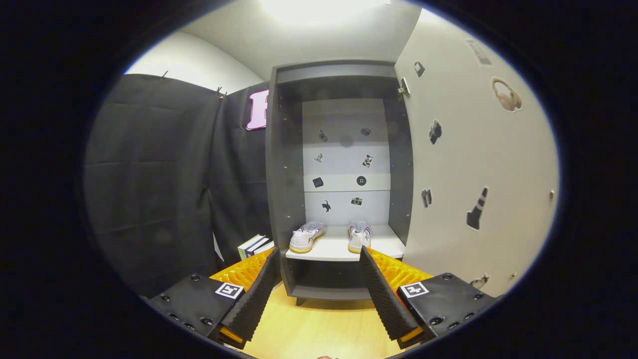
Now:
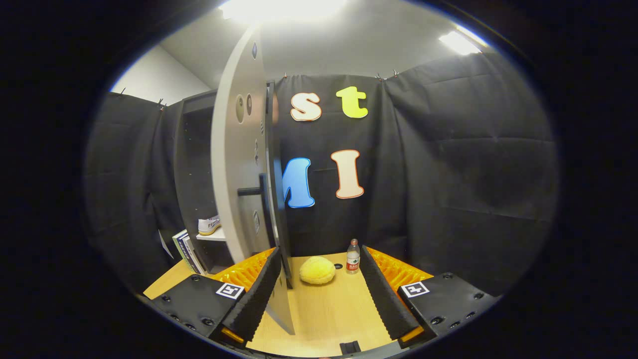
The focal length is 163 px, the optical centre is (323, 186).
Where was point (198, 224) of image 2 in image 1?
[292, 237]
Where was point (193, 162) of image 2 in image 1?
[287, 151]
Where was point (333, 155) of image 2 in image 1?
hidden
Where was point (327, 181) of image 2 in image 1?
hidden
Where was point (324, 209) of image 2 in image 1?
hidden
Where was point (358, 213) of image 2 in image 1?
hidden
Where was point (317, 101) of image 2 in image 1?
hidden
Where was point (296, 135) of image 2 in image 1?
hidden
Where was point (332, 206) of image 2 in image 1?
hidden
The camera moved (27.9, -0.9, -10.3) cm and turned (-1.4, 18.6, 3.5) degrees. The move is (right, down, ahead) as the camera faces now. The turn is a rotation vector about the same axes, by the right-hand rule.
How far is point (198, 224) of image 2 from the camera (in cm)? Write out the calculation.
In image 1: (292, 237)
Lens distortion: too large to triangulate
Depth by eye ~ 49.9 cm
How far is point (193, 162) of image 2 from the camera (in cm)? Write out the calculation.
In image 1: (287, 151)
Lens distortion: too large to triangulate
Depth by eye ~ 51.6 cm
